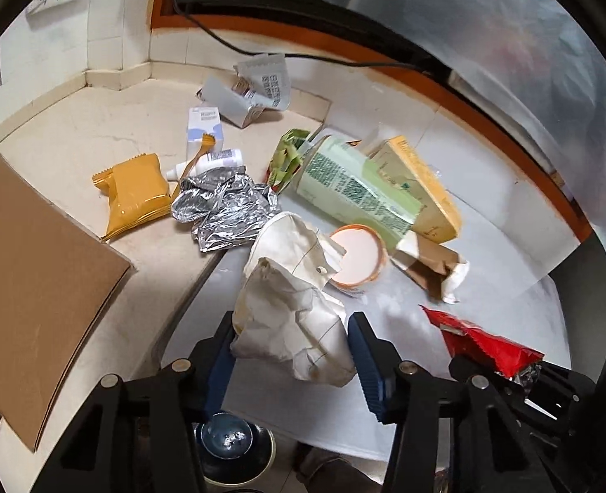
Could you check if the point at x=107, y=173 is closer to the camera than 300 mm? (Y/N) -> Y
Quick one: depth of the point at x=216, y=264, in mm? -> 181 mm
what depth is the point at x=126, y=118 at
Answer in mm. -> 264 mm
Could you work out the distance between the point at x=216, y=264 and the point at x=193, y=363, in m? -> 0.11 m
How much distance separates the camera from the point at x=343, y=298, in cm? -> 19 cm
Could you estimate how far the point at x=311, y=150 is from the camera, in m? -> 0.20 m
